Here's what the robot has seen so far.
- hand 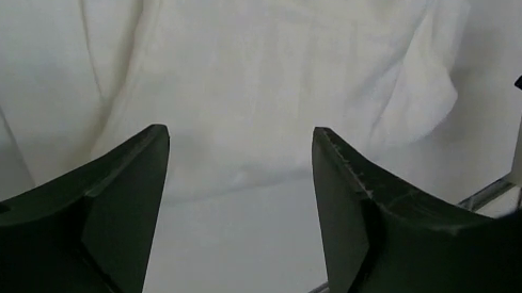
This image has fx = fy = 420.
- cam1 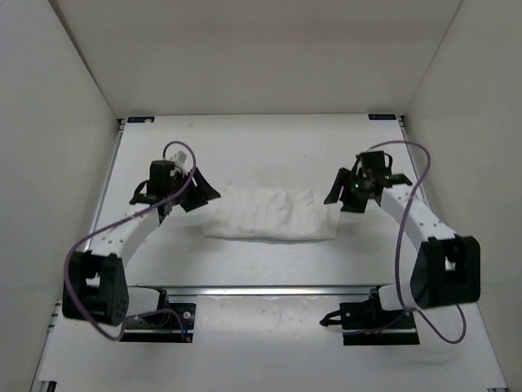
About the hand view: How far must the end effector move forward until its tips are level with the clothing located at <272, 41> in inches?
5.2 in.

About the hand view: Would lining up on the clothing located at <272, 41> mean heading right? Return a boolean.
True

